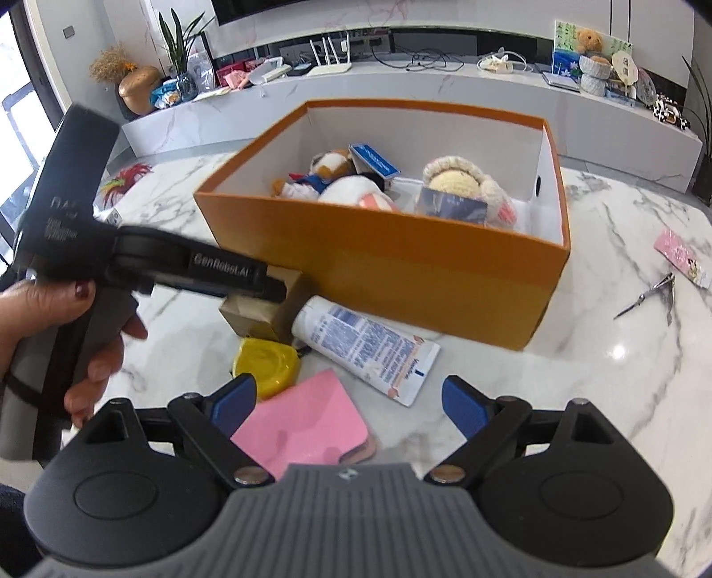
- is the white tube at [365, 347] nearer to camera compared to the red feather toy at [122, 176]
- Yes.
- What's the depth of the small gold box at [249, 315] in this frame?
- About 252 mm.
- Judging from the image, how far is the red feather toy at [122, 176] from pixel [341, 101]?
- About 595 mm.
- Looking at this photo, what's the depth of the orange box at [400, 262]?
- About 218 mm.
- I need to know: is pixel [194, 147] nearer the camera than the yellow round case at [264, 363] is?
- No.
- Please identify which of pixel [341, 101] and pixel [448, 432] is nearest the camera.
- Pixel [448, 432].
